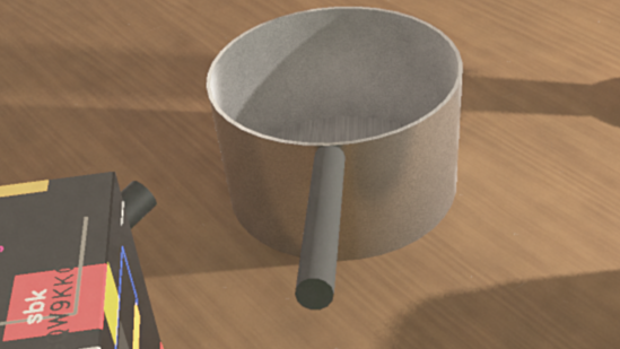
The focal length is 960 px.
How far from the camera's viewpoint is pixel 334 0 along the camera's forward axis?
1.08 meters

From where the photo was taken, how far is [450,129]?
725 mm

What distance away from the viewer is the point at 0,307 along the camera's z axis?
318 mm

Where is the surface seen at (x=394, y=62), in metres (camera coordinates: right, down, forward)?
(0.074, -0.098, 0.840)

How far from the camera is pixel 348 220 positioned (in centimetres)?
71.8

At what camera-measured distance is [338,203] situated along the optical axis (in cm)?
60.9

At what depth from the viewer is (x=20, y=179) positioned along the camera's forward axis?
0.86m

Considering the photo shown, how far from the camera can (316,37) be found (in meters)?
0.84

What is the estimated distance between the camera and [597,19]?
3.273 ft

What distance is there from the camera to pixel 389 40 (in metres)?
0.83

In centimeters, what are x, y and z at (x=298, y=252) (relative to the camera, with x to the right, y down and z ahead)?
(-0.9, 6.1, 74.9)
